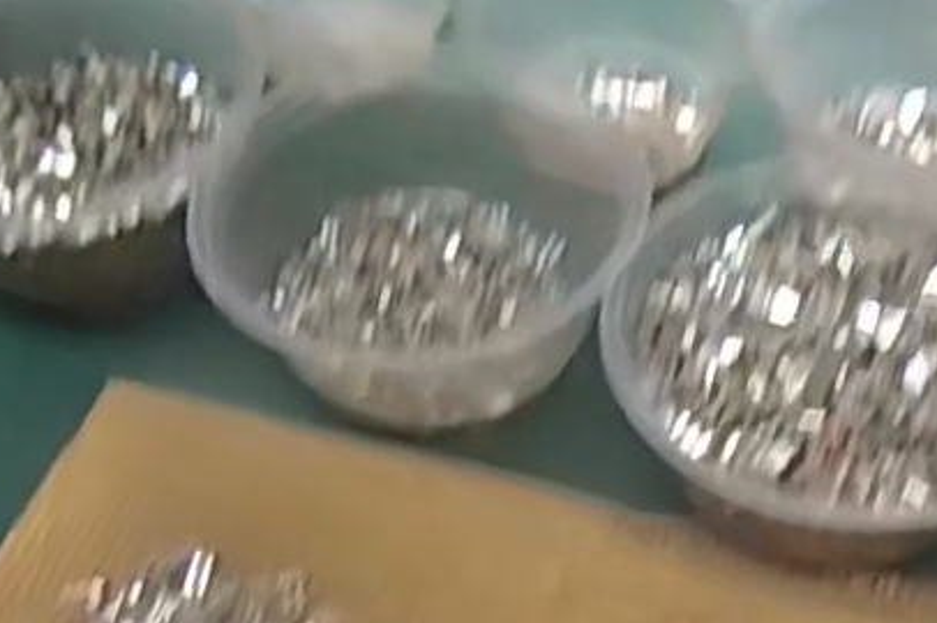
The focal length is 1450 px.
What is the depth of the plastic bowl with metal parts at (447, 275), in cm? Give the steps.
Opposite edges: (187, 217), (649, 217)
Physical size ≈ 15.3 cm
Apparent size = 649 − 187 = 462 px
Distance from the camera = focal length × physical size / apparent size = 1450 × 15.3 / 462 = 48.0 cm
